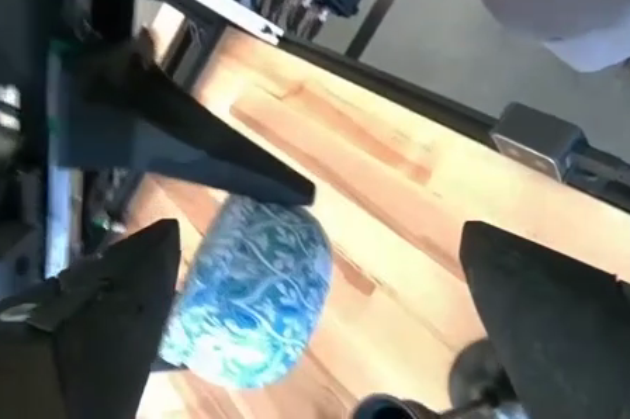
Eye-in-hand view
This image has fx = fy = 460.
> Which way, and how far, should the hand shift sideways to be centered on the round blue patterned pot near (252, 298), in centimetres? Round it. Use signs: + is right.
-2
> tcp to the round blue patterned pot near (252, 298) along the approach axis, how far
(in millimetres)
6
